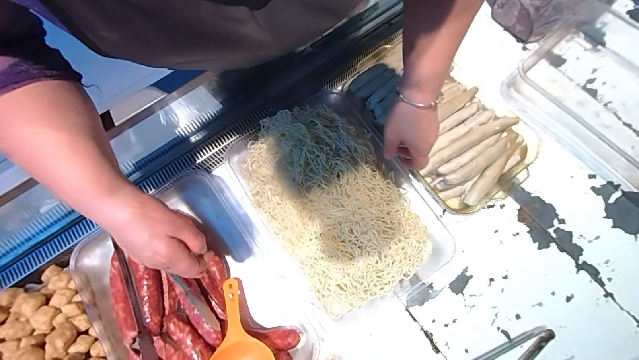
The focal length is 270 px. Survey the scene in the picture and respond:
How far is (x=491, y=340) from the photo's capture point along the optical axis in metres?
0.486

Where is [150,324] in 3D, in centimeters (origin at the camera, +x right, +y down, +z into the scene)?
(-28.4, 24.3, 45.6)

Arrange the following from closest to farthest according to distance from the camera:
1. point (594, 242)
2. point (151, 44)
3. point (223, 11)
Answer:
point (223, 11)
point (151, 44)
point (594, 242)

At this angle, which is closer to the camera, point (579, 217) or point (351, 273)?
point (351, 273)

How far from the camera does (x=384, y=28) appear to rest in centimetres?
61.3

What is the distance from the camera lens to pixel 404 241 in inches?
18.82

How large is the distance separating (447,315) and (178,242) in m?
0.472

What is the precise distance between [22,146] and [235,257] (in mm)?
353

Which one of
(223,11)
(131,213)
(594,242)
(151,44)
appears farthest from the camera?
(594,242)

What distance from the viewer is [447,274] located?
517mm

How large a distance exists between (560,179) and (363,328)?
502 mm

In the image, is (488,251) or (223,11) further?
(488,251)

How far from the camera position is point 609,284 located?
50.2 cm

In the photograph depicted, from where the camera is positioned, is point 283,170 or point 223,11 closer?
point 223,11

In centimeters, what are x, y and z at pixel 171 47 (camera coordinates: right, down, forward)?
(-12.2, -10.9, 22.4)

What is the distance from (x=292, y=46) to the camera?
0.801 ft

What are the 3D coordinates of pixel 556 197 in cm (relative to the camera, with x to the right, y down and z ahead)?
(48.0, 3.5, 54.8)

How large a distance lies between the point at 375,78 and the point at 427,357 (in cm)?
55.3

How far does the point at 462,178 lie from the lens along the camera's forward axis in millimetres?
499

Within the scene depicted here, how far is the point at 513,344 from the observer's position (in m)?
0.479

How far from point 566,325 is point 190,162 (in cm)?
76.0

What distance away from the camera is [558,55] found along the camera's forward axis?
0.624m

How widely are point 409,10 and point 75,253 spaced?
0.664m
